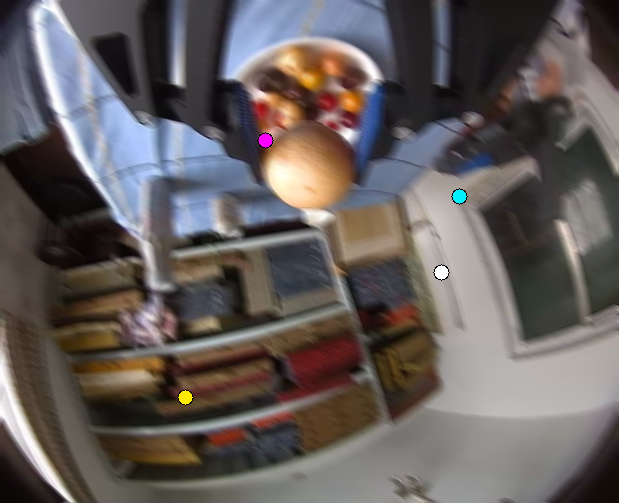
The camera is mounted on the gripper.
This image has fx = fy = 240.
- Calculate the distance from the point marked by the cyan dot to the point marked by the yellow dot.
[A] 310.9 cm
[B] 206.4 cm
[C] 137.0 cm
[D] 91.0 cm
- B
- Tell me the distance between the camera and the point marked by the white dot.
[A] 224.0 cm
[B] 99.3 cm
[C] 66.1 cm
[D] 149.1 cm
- D
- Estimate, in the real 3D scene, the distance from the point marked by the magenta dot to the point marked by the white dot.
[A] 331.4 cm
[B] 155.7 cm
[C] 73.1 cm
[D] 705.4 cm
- B
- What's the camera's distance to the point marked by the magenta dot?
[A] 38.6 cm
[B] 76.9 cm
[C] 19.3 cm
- A
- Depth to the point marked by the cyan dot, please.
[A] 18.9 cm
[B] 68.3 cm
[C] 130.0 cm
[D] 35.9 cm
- C
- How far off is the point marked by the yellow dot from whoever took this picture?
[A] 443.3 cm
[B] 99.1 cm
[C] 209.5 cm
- B
